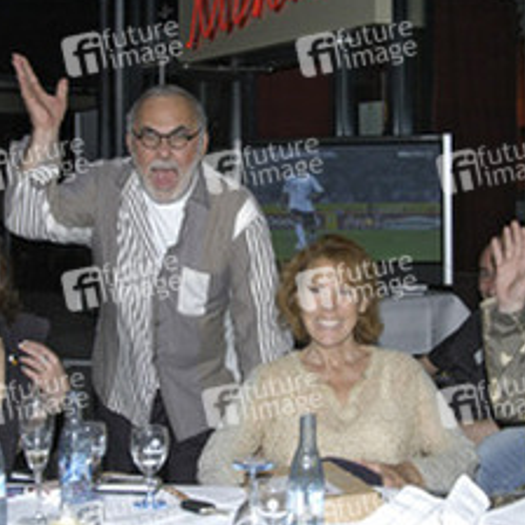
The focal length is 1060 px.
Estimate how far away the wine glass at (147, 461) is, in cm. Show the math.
Endpoints: (149, 423), (149, 509)
Physical size ≈ 14.9 cm
Size in pixels = 509 − 423 = 86 px
Distance = focal length × physical size / size in pixels = 1060 × 14.9 / 86 = 183.7 cm
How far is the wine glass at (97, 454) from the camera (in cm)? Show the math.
Endpoints: (87, 420), (97, 481)
Physical size ≈ 11.2 cm
Size in pixels = √((97 − 87)² + (481 − 420)²) = 62 px
Distance = focal length × physical size / size in pixels = 1060 × 11.2 / 62 = 191.5 cm
